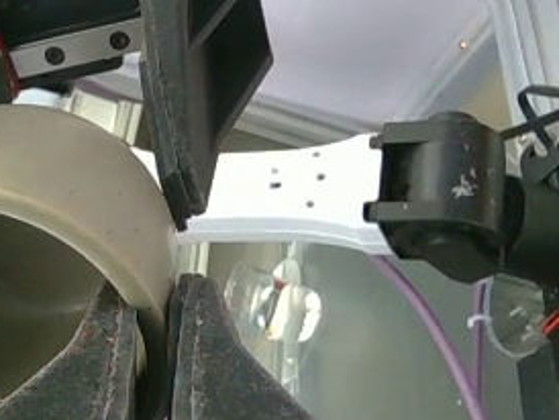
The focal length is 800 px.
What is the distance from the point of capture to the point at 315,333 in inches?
36.60

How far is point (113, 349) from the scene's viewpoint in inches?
4.09

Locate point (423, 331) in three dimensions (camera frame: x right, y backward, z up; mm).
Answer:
(122, -702, -104)

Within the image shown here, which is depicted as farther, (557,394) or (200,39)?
(557,394)

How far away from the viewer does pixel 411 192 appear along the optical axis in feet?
1.54

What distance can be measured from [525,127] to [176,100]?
413 millimetres

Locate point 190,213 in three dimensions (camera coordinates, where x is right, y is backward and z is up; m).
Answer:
(-0.018, -0.160, -0.001)

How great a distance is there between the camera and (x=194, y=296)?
0.13 metres

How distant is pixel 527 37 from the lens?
26.30 inches

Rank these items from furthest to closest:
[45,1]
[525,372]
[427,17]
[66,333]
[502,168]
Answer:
1. [427,17]
2. [525,372]
3. [502,168]
4. [45,1]
5. [66,333]

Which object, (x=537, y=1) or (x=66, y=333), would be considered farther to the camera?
(x=537, y=1)

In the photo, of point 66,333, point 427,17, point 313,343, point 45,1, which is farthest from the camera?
point 313,343

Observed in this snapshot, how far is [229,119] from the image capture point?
194 millimetres

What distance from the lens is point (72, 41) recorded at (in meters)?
0.23

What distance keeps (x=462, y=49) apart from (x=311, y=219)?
36.1cm

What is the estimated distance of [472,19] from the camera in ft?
2.51

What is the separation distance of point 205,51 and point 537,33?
1.729ft

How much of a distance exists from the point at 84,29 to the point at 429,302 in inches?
20.73

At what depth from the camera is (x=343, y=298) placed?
880 mm

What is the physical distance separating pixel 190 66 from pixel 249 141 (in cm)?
68.3

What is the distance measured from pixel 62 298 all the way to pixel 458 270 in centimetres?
36.3

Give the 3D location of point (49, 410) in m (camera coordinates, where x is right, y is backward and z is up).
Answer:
(-0.024, -0.083, -0.021)

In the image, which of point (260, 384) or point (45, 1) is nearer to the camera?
point (260, 384)
